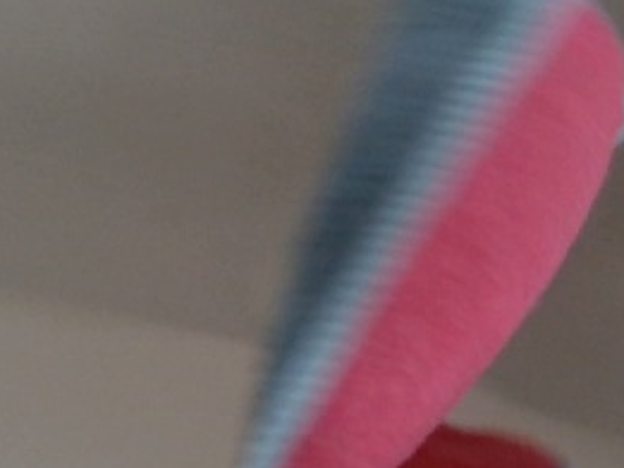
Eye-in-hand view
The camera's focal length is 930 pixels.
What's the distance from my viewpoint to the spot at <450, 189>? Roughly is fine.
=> 157 mm.
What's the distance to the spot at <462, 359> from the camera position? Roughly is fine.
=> 159 mm.
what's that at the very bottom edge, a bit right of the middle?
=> it's a blurry, rounded red shape poking into view.
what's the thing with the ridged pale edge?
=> it's a soft-looking pink item, maybe some kind of fabric.
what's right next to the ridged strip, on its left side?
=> a dark blue-grey band
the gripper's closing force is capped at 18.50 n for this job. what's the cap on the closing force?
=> 18.50 n
